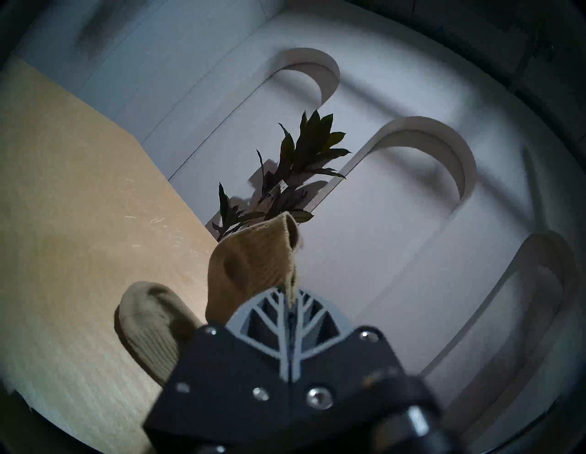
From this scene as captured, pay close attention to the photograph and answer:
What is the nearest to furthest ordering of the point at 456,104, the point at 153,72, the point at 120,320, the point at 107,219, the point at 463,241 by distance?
the point at 120,320, the point at 107,219, the point at 463,241, the point at 456,104, the point at 153,72

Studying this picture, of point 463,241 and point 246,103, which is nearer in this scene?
point 463,241

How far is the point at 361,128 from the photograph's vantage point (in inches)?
63.72

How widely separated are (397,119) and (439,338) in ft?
5.078

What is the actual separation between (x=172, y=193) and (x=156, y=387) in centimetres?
39.0

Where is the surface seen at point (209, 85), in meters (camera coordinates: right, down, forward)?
(-0.779, -1.358, 2.016)

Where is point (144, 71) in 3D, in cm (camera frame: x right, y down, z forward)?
(-121.8, -129.4, 159.7)

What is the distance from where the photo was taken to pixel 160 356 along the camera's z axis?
0.422ft

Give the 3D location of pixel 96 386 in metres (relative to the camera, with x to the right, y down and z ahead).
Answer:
(-0.096, 0.080, 0.083)

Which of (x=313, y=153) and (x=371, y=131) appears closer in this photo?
(x=313, y=153)

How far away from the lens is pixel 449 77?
5.100ft

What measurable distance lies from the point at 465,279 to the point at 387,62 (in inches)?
71.15

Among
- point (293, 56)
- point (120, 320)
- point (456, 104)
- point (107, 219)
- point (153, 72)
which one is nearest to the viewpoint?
point (120, 320)

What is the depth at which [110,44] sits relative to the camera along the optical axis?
121.9 cm

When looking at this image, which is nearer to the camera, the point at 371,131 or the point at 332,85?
the point at 371,131

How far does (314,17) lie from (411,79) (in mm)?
1238

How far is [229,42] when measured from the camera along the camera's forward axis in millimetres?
1931

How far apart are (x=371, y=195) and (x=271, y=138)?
3.296 feet

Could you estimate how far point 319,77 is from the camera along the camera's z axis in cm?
199.1

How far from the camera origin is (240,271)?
0.429 feet

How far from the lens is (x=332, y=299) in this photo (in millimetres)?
1605

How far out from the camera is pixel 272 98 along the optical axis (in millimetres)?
2048

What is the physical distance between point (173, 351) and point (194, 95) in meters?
2.493
